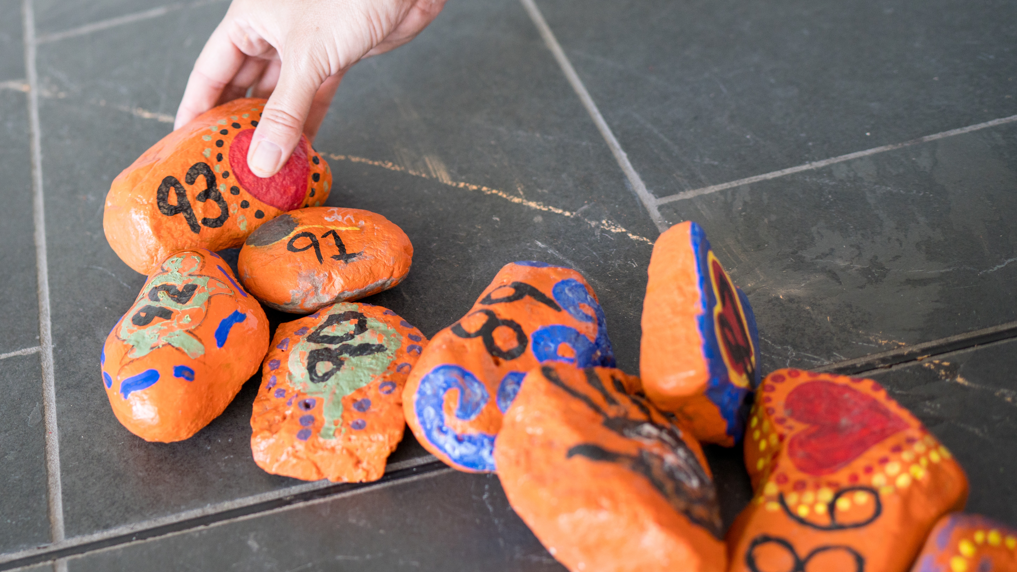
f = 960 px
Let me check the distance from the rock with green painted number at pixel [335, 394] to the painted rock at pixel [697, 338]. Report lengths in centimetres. 19.7 centimetres or so.
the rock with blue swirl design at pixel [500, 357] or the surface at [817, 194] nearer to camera Pretty sure it's the rock with blue swirl design at pixel [500, 357].
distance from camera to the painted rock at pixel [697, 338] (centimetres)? About 46.3 centimetres from the camera.
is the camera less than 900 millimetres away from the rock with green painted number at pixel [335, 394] yes
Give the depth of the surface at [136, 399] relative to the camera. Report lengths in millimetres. 508 millimetres from the camera.
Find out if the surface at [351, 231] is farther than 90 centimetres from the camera no
